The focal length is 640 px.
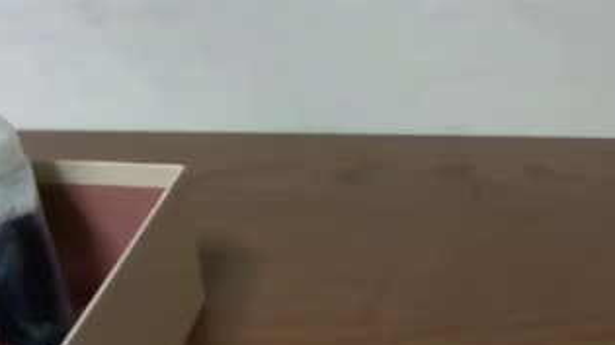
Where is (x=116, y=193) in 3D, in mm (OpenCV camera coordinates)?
(-104, 13, 367)

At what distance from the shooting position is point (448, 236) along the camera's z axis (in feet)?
1.469

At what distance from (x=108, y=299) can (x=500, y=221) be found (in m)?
0.301

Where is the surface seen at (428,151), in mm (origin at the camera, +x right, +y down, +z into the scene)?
(113, -20, 581)

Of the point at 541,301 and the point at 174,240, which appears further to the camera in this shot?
the point at 541,301

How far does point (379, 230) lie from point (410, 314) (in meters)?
0.097

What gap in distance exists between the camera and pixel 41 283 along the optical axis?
0.331m

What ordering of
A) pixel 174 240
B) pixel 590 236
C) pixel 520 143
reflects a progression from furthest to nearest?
pixel 520 143
pixel 590 236
pixel 174 240

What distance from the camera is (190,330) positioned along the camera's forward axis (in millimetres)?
367

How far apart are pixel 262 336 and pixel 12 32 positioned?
39.9 centimetres

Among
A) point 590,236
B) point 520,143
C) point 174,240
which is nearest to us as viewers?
point 174,240

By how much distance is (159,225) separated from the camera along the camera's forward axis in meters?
0.319

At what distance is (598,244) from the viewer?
428mm

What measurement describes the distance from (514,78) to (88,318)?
1.487 feet

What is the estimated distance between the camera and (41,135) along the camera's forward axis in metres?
0.634

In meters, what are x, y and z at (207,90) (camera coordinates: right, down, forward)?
(-0.089, -0.075, 0.613)

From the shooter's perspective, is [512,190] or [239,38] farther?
[239,38]

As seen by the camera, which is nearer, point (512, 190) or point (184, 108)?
point (512, 190)

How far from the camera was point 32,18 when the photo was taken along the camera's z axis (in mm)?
598

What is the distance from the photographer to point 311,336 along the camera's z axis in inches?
14.16

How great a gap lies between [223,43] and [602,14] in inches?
13.35

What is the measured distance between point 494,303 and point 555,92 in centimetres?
28.4

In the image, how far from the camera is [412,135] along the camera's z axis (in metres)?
0.611
